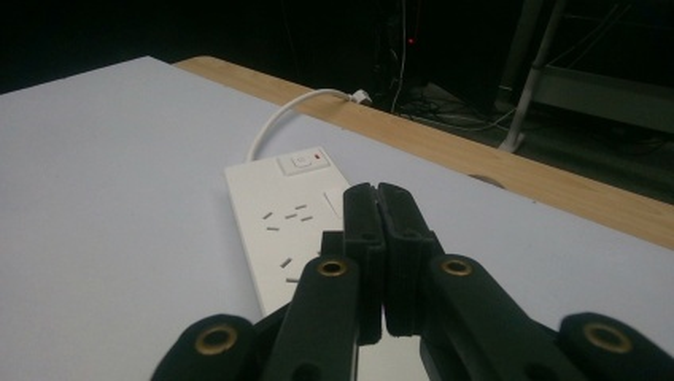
Q1. From the camera's point of view, is the switch seen at 302,162 or point 520,123 farther away? Answer in a sentence.
A1. Between point 520,123 and the switch seen at 302,162, the one lying at greater depth is point 520,123.

Q2. Which lies at a shorter distance from the camera: point 557,69 or point 169,313? Answer in a sentence.
A2. Measured from the camera, the closer of point 557,69 and point 169,313 is point 169,313.

Q3. Tell me the depth offset from point 361,194 to point 528,202. Roughly is fine. Answer in a sentence.
A3. With point 361,194 set to zero depth, point 528,202 sits at 18 cm.

